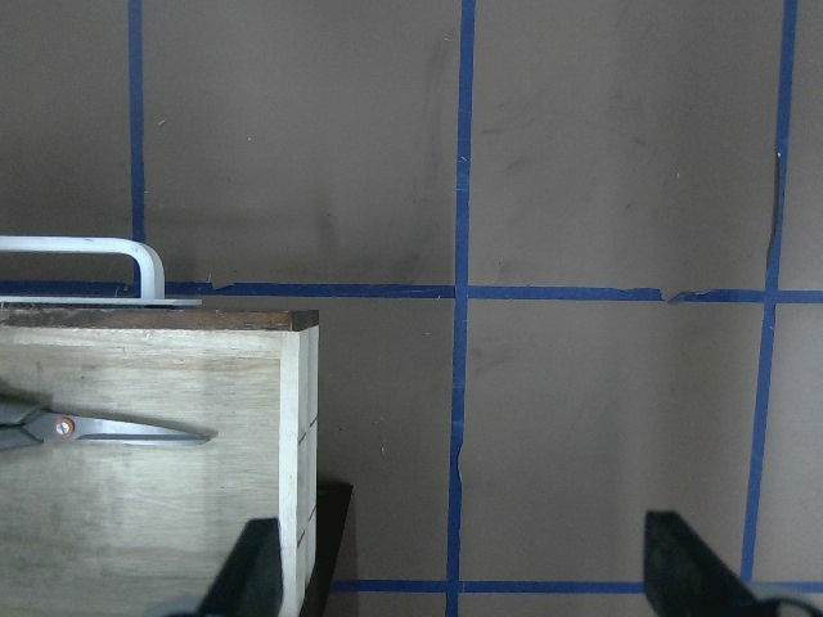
(1) how far is the scissors @ (30, 423) in front of gripper along the direction its pointing
Tell me briefly.
Solution: 171 mm ahead.
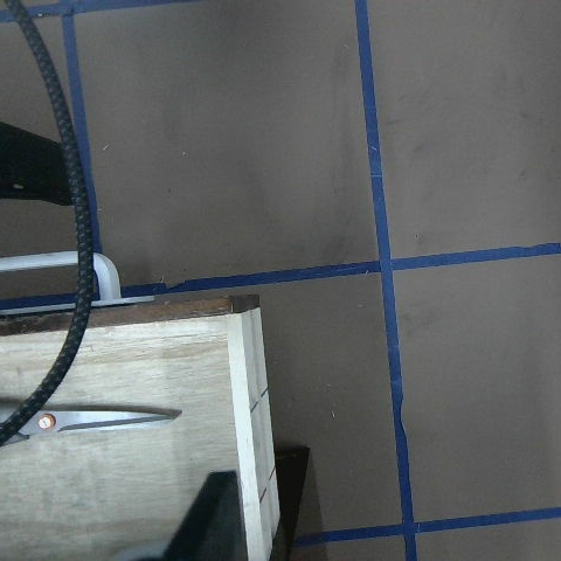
(2) how far is the scissors @ (52, 421) in front of gripper along the direction its pointing
Tell me briefly.
Solution: 179 mm ahead.
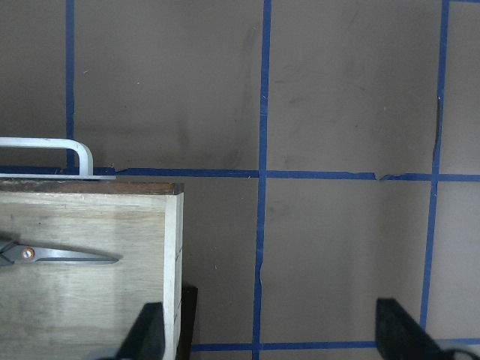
(3) how far is the scissors @ (13, 253) in front of gripper along the direction its pointing
Tell me briefly.
Solution: 156 mm ahead.
